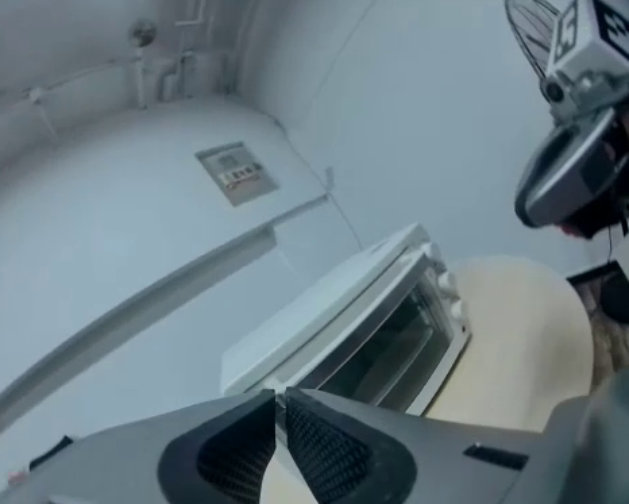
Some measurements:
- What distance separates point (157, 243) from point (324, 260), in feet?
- 3.8 feet
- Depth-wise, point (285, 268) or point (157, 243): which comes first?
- point (157, 243)
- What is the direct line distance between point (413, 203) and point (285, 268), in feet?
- 3.4 feet
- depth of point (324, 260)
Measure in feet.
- 5.2 feet
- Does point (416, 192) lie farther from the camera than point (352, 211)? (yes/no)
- no
